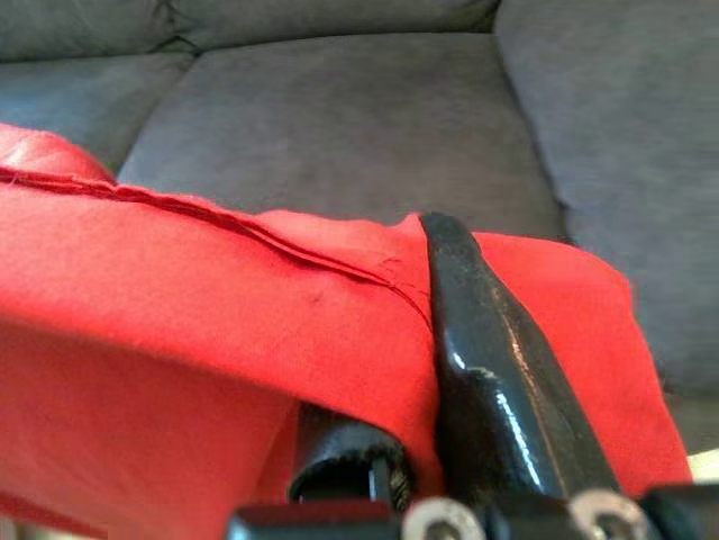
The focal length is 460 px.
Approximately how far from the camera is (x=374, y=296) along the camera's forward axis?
6.2 centimetres

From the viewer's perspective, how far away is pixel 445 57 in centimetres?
58.3

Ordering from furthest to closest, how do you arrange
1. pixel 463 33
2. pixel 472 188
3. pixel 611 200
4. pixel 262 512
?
1. pixel 463 33
2. pixel 472 188
3. pixel 611 200
4. pixel 262 512

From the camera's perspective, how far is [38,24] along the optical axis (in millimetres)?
696

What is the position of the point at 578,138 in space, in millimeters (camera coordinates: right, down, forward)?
(199, -111, 410)

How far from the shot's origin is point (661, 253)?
31.2 cm

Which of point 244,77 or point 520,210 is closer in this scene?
point 520,210

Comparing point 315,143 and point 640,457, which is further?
point 315,143

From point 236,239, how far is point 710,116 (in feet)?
1.282

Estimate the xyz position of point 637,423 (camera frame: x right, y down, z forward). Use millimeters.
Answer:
(48, 28, 77)

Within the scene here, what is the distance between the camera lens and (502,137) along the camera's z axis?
0.471 metres

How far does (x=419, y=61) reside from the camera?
580 millimetres

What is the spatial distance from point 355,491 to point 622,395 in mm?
52

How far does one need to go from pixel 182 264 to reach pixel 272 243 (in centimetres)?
1.3

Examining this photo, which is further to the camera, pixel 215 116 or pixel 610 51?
pixel 215 116

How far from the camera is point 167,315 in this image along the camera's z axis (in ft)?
0.188

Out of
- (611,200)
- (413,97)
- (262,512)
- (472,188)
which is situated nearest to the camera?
(262,512)

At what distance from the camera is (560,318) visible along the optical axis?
86mm

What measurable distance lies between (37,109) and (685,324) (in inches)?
29.57

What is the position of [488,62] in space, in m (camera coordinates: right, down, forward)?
(0.165, -0.254, 0.577)

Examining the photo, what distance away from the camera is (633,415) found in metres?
0.078

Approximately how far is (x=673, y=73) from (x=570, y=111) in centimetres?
8.4

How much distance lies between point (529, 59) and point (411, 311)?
539mm
